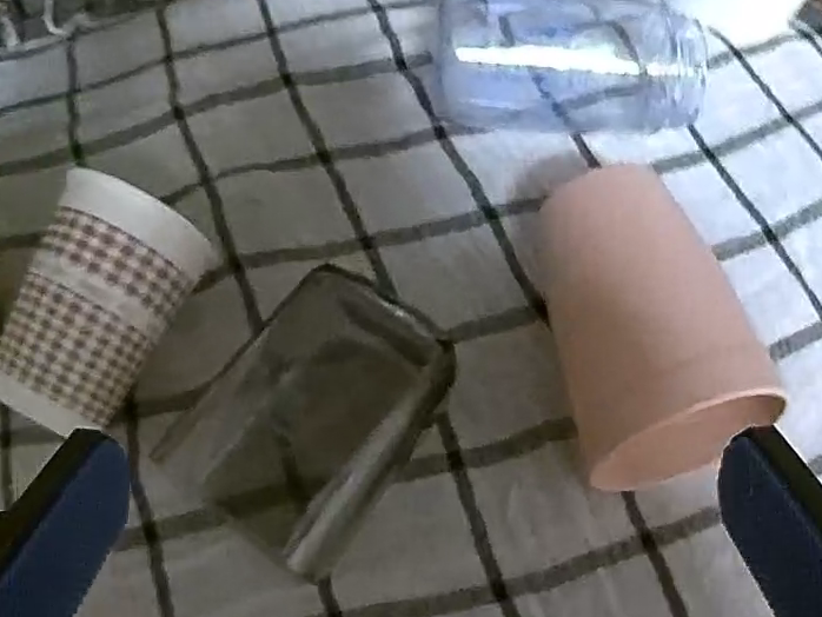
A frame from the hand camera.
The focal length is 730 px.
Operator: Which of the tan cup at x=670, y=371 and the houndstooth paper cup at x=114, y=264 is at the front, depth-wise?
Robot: The tan cup is closest.
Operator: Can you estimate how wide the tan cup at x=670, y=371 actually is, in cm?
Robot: I'd say 6.4 centimetres.
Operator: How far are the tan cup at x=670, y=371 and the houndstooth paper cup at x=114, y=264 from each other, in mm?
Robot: That's roughly 195 millimetres.
